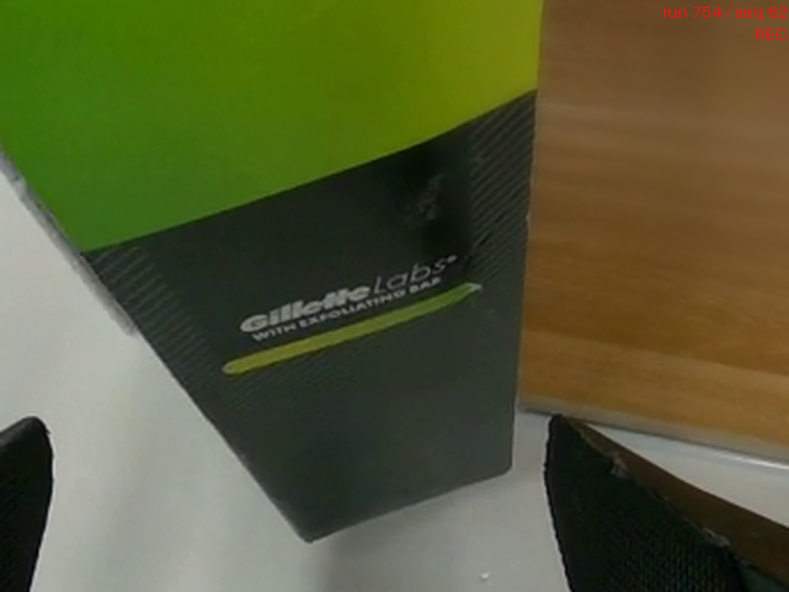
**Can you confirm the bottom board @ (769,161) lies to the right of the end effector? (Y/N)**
Y

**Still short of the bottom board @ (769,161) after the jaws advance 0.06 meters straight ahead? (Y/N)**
Y

